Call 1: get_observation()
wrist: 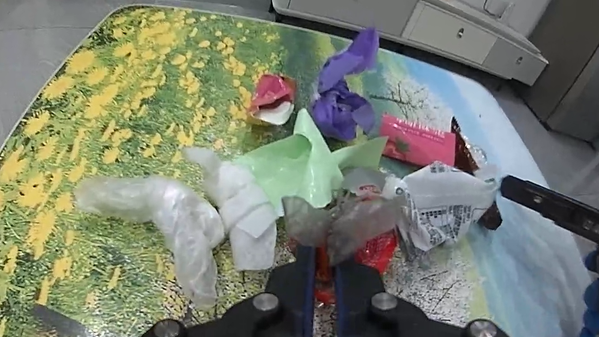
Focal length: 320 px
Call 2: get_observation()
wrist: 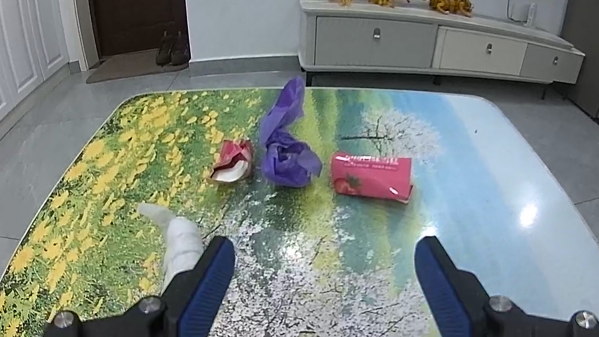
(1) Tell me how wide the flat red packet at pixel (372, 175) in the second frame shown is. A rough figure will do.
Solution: Approx. 35 millimeters
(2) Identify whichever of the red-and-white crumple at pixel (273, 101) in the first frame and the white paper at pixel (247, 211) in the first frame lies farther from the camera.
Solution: The red-and-white crumple
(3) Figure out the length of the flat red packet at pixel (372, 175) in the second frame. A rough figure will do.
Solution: Approx. 72 millimeters
